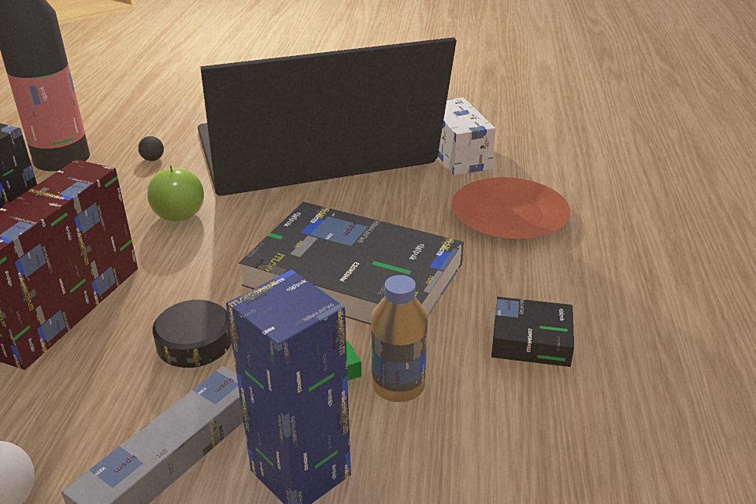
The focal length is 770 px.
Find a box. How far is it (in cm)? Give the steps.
Location: (465, 138)
Edge pixels: (441, 135), (494, 139)
Size in pixels = √((494 − 441)² + (139 − 135)²) = 53 px
Real size ≈ 8.2 cm
Distance = focal length × real size ÷ size in pixels = 770 × 8.2 ÷ 53 = 119.1 cm
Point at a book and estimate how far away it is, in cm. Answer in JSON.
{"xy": [353, 257], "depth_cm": 96.1}
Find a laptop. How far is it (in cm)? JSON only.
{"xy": [324, 114], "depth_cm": 110.0}
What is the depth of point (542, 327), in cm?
86.0
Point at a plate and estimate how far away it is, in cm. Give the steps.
Location: (510, 208)
Edge pixels: (452, 207), (569, 207)
Size in pixels = 569 − 452 = 117 px
Real size ≈ 16.6 cm
Distance = focal length × real size ÷ size in pixels = 770 × 16.6 ÷ 117 = 109.2 cm
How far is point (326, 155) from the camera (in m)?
1.158
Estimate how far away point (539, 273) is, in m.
0.993
